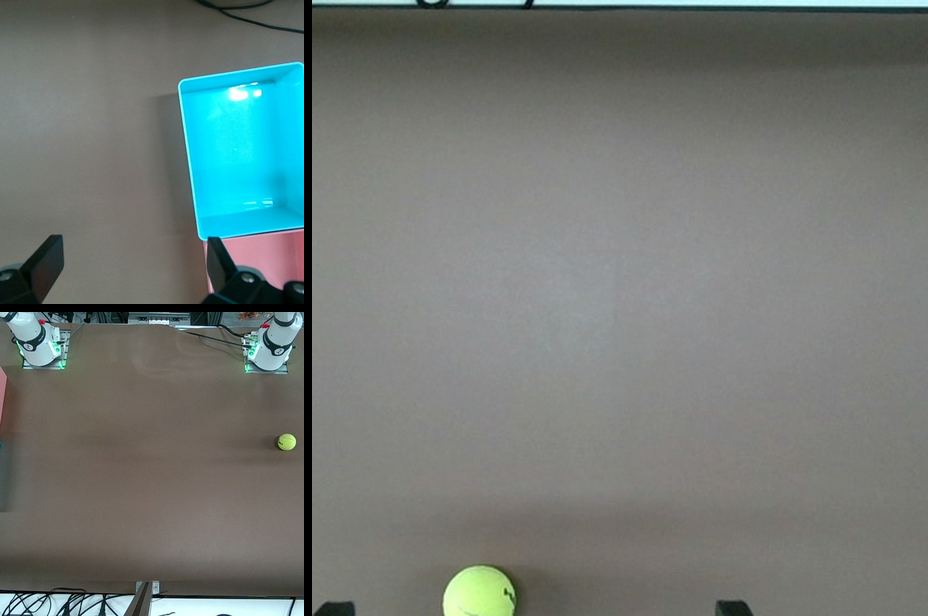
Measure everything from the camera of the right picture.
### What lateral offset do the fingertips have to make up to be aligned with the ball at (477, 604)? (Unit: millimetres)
Left by 75 millimetres.

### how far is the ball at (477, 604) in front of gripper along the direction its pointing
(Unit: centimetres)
34.6 centimetres.

